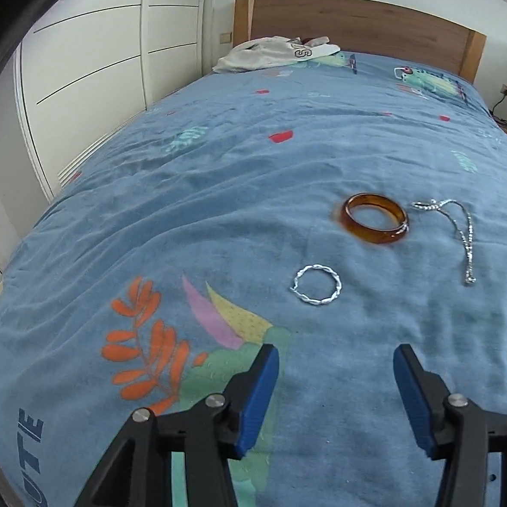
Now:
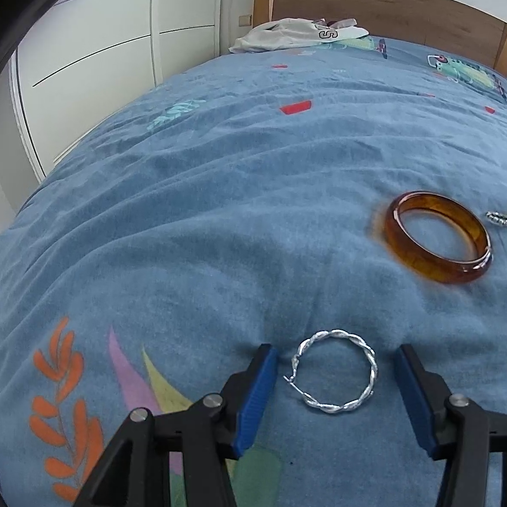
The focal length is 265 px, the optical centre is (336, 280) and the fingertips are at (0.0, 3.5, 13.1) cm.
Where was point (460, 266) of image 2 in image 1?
[384, 233]
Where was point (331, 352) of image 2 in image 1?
[315, 275]
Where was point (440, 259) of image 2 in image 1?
[372, 230]
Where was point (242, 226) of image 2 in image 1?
[261, 216]
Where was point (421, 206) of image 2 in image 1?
[365, 202]
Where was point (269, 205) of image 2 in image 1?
[272, 205]
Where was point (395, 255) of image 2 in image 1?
[346, 229]
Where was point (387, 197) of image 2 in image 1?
[343, 198]
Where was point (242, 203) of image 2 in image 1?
[257, 205]
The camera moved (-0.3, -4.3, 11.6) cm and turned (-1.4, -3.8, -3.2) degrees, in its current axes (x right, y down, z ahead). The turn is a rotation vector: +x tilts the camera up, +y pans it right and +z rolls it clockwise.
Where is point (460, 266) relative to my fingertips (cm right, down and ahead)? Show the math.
Match in image 1: (384, 233)
Lens distortion: too large to triangulate
Depth by eye ≈ 13.8 cm
Right of the camera ≈ 6.9 cm
Down from the camera ≈ -0.8 cm
Offset = (right, down, depth) - fingertips = (6.9, -0.8, 13.8) - (0.0, 3.5, 13.1) = (6.9, -4.3, 0.7) cm
If I closed now, would that point be between the fingertips? no
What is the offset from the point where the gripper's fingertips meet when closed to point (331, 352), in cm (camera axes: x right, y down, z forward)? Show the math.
Match in image 1: (315, 275)
Lens distortion: small
Without the rotation = (315, 275) rotated by (1.4, 3.8, 3.2) degrees = (333, 268)
Shift in y = 268 - 352 = -84 px
Pixels from centre = 268 - 280 = -12 px
Depth = (focal length · move down - pixels from centre · move ahead) / shift = (265 · (-4.3) - (-12) · 11.6) / (-84) = (-1139.5 - (-139.2)) / (-84) = -1000.3 / (-84) = 11.9 cm
Right of the camera = (x - centre x) · depth / focal length = (331 - 336) · 11.9 / 265 = -0.2 cm
Down from the camera = (y - centre y) · depth / focal length = (352 - 280) · 11.9 / 265 = 3.2 cm
Offset = (right, down, depth) - fingertips = (-0.2, 3.2, 11.9) - (0.0, 3.5, 13.1) = (-0.2, -0.3, -1.2) cm
If I closed now, would that point be between the fingertips? yes
